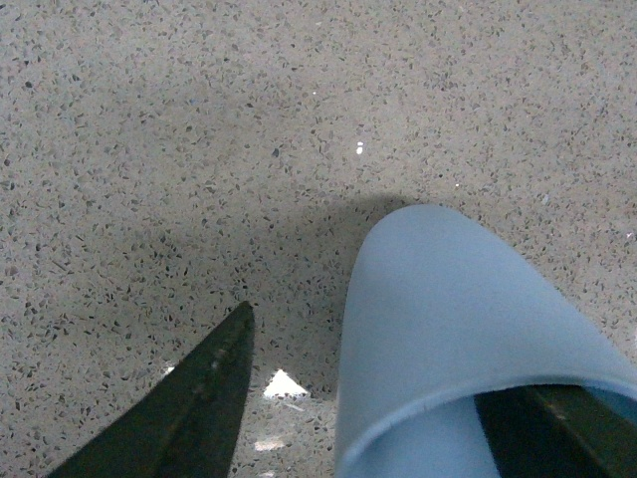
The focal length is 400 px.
Input: How much distance separates the camera from the surface at (516, 153)? Give it in centimeters. Answer in a sentence.
Output: The surface at (516, 153) appears at a camera distance of 20.8 cm.
Input: Farther one, the surface at (201, 361) or the surface at (302, 127)? Answer in a sentence.
Output: In this photo, of the surface at (201, 361) and the surface at (302, 127), the more distant one is the surface at (302, 127).
Input: At what distance from the camera does the surface at (82, 218) appear? Give it in centimeters. Answer in a sentence.
Output: The picture puts the surface at (82, 218) at a depth of 16.4 cm.
Input: Is the blue cup at (448, 319) farther from the camera than the surface at (125, 170), or is it the other way around? Answer in a sentence.
Output: Comparing the blue cup at (448, 319) with the surface at (125, 170), the object at greater depth is the surface at (125, 170).
Input: distance camera the surface at (381, 84)
Give it in centimeters. Answer in a sentence.
Output: The camera is separated from the surface at (381, 84) by 19.6 cm.
Input: If I'm looking through this camera, how far away is the surface at (217, 272)? Give it in centimeters. Answer in a sentence.
Output: The surface at (217, 272) lies at roughly 17.3 cm from the camera.
Input: Kindly provide the distance between the blue cup at (448, 319) and the surface at (381, 84). Give it in centimeters. Answer in a sentence.
Output: Taking depth into account, the blue cup at (448, 319) and the surface at (381, 84) are 14.9 cm apart.
